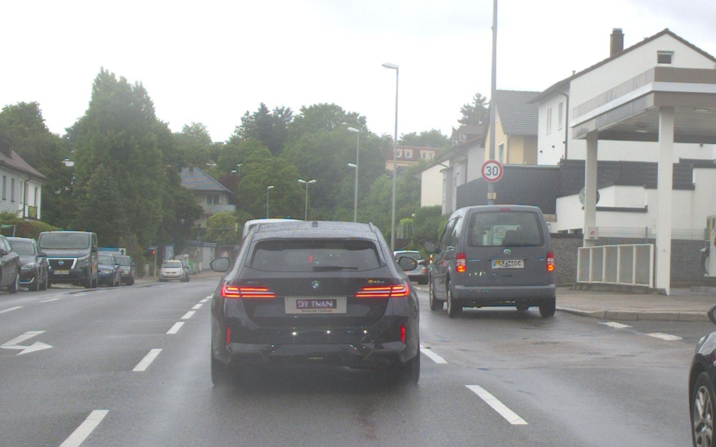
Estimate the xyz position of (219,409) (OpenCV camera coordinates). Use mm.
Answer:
(-1147, 1531, 14180)

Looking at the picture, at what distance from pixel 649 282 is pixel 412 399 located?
91.9ft

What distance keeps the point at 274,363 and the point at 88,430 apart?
2.27m

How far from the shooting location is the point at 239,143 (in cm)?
1437

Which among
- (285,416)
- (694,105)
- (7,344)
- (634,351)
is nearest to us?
(285,416)

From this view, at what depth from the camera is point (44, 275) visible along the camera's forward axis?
47.3 metres

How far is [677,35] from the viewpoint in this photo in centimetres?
7907

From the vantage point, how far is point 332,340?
14334 mm

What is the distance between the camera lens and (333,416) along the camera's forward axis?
47.0ft

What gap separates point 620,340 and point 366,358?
795 centimetres

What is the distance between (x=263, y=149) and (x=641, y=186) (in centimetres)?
4610

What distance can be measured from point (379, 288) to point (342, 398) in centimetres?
97

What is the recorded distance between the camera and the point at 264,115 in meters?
14.3

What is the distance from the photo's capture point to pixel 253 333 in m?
14.3

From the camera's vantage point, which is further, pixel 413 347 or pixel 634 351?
pixel 634 351

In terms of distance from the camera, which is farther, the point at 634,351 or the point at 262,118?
the point at 634,351

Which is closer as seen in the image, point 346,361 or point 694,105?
point 346,361

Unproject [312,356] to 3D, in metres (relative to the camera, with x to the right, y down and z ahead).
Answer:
(-0.38, 1.10, 14.27)

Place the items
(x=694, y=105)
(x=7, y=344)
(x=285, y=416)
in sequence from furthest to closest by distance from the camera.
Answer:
1. (x=694, y=105)
2. (x=7, y=344)
3. (x=285, y=416)

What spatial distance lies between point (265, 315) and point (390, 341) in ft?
3.51

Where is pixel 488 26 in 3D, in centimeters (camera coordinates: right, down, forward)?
(343, -516, 4521)

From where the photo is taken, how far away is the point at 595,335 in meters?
23.0

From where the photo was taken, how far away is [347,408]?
14166mm
